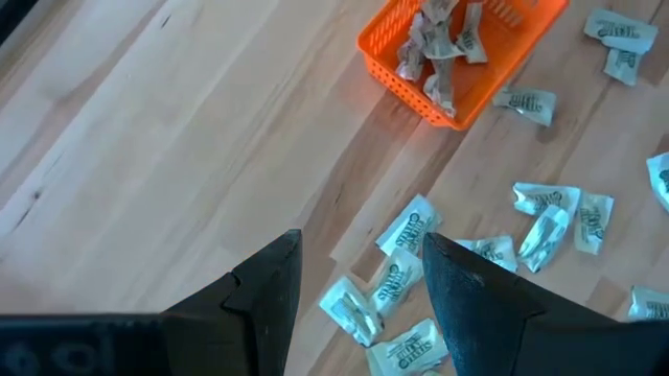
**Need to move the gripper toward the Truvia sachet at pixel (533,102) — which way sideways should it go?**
right

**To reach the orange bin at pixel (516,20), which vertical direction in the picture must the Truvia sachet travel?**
up

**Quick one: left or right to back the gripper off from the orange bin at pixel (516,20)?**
left

